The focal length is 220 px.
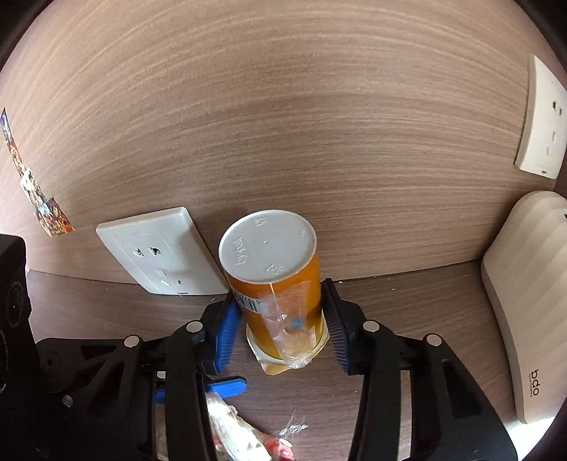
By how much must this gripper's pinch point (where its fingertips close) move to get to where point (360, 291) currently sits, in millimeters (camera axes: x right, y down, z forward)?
(58, 8, 24)

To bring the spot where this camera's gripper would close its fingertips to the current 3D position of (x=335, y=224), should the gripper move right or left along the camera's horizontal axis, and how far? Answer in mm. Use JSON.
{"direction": "right", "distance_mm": 29}

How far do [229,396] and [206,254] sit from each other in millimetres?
92

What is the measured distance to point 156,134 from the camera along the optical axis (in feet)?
0.275

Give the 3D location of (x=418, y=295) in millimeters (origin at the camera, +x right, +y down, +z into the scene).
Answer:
(105, 49, 140)

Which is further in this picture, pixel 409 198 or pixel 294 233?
pixel 409 198

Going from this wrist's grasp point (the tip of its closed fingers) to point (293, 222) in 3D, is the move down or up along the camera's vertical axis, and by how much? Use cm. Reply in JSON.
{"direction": "up", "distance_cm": 4.1}

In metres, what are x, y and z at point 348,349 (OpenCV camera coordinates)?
(0.024, 0.043, 0.069)

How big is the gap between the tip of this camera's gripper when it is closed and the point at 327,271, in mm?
39

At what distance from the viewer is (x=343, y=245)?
0.435ft

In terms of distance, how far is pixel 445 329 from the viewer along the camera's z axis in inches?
4.51

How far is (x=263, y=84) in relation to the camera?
7.1cm

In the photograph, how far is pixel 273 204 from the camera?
11.2 cm

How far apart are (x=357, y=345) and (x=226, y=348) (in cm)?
5.1

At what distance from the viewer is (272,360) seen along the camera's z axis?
0.393 feet

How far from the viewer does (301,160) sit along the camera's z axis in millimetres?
95

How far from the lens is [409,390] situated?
9.3 cm

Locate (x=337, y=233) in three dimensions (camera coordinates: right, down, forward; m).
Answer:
(0.032, 0.000, 0.126)

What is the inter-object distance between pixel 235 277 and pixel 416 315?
5.37 inches

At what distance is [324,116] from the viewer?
0.080 m

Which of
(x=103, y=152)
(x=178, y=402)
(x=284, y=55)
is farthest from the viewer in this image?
(x=103, y=152)

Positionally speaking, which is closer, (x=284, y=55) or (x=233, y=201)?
(x=284, y=55)

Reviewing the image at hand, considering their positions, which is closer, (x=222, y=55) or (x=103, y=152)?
(x=222, y=55)

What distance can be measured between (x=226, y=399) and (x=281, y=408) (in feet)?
0.119

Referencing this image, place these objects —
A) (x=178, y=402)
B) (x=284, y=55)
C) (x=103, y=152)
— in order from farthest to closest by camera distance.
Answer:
(x=103, y=152) > (x=284, y=55) > (x=178, y=402)

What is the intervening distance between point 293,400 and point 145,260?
0.138 meters

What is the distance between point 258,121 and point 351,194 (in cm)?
5.8
